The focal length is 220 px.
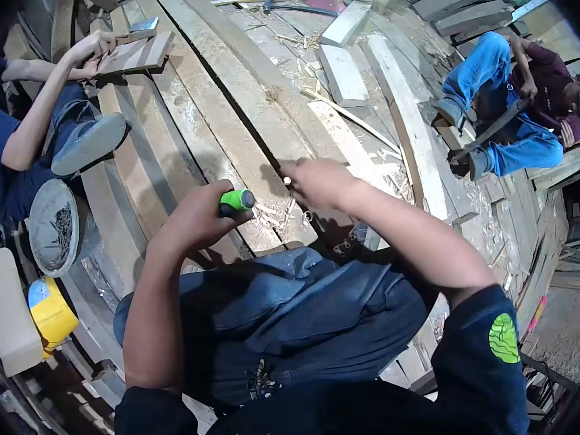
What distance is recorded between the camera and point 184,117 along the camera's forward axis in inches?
19.06

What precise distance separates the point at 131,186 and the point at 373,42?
968mm

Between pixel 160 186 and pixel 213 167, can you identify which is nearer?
pixel 213 167

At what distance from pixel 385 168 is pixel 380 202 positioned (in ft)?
1.496

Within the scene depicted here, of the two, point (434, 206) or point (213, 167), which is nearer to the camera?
point (213, 167)

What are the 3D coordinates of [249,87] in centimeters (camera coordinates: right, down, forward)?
(-10.3, -33.3, 49.5)

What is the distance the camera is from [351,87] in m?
0.591

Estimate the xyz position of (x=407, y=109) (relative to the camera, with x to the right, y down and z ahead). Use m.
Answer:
(0.405, -0.372, 0.625)

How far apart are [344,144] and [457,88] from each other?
54.5 centimetres

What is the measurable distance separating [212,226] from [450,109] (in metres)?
0.772

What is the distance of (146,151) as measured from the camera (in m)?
0.524

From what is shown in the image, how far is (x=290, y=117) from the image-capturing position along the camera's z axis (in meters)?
0.513

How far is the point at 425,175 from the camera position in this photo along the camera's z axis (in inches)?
24.64

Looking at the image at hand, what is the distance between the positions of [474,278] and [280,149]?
0.463 meters

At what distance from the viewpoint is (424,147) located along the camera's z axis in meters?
0.627

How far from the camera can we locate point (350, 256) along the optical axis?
450 millimetres

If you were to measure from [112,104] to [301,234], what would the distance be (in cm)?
69.4

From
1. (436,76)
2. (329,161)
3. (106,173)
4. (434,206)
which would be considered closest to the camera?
(329,161)

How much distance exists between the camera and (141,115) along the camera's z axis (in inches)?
18.50

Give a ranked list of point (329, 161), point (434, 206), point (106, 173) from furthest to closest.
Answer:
point (434, 206) > point (106, 173) > point (329, 161)

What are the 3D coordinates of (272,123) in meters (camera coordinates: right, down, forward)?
(-0.042, -0.228, 0.508)

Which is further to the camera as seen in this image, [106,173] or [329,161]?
[106,173]

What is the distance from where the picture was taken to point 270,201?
0.510m
